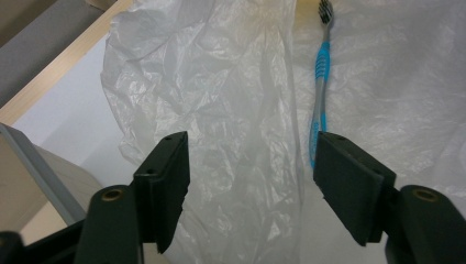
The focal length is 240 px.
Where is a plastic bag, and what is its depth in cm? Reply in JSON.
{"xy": [198, 76], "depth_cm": 25.4}
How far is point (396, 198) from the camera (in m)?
0.07
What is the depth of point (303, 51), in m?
0.24
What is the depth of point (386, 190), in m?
0.07
